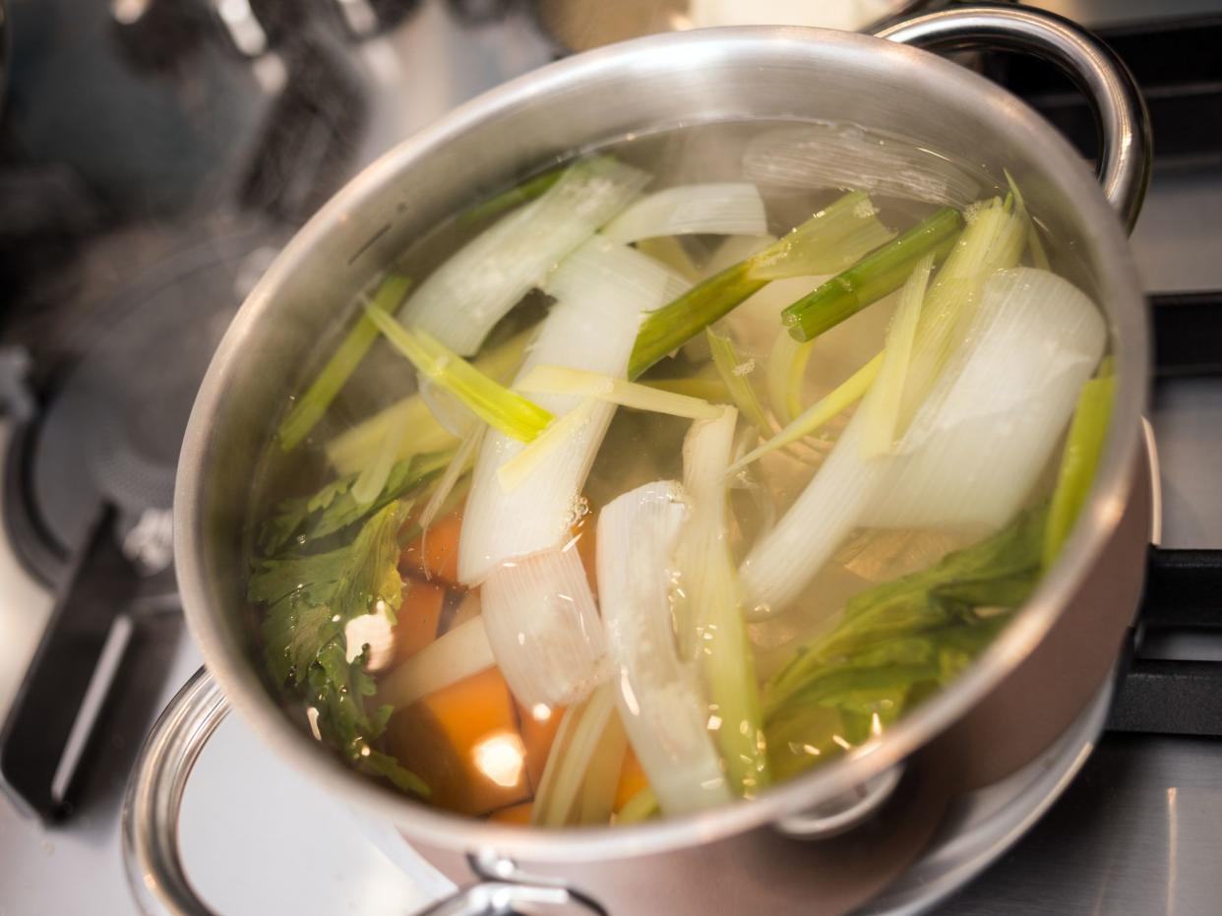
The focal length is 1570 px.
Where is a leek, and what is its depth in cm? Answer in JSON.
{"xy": [718, 610], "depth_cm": 36.6}
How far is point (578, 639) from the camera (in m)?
0.373
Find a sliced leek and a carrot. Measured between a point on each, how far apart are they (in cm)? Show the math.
Sliced leek: pixel (614, 393), depth ≈ 40.5 cm
Carrot: pixel (464, 745), depth ≈ 37.1 cm
Offset across the image ≈ 9.2 cm
Depth offset = 40.5 - 37.1 = 3.4 cm
Total distance = sqrt(offset across the image^2 + depth offset^2) = sqrt(9.2^2 + 3.4^2) = 9.8 cm
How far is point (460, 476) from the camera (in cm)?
41.2
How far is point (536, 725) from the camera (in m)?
0.368
